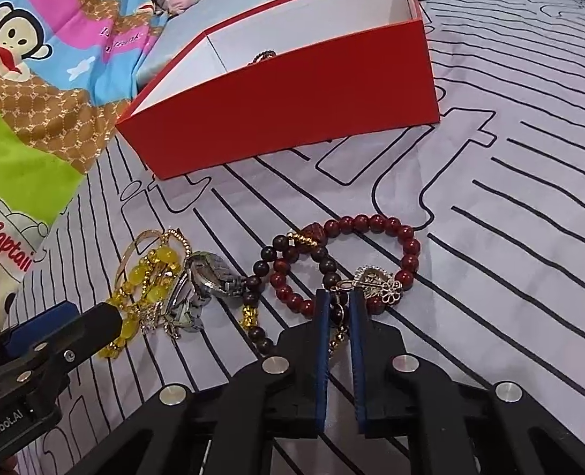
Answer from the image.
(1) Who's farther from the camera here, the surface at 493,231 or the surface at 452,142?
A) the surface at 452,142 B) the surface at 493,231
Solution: A
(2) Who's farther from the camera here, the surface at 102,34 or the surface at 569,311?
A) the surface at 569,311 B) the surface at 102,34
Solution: B
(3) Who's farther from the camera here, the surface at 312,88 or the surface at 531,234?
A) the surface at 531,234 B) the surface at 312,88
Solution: B
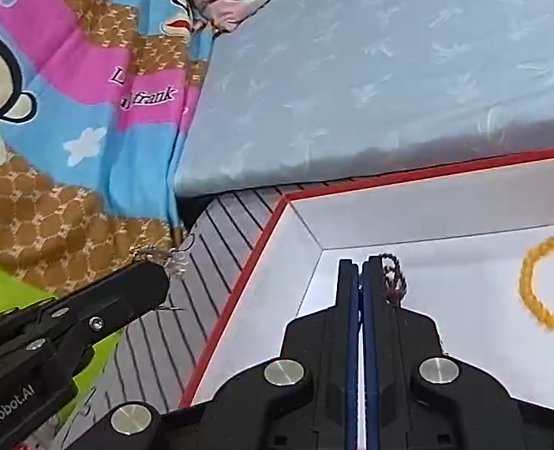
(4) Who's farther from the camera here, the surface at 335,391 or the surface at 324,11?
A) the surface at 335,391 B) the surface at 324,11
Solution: B
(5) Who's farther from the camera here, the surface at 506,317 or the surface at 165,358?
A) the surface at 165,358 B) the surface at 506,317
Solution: A
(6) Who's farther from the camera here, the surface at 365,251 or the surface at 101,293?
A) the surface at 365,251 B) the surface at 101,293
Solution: A
